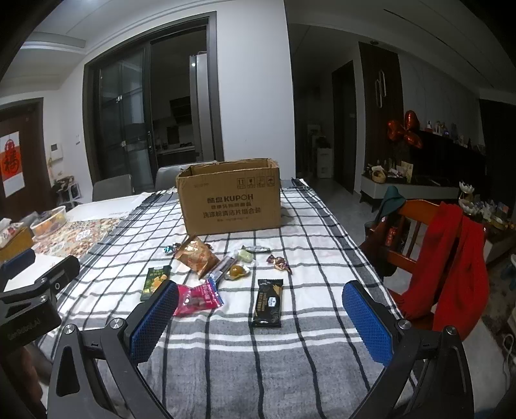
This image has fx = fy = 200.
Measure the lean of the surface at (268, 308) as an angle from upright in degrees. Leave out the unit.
89
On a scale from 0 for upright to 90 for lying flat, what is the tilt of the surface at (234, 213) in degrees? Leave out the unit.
2
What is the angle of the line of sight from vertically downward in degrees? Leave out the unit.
67
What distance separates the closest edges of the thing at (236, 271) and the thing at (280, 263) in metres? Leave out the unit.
0.039
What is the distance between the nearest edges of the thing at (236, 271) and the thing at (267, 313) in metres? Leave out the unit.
0.035
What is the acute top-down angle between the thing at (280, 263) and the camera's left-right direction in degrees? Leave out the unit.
42
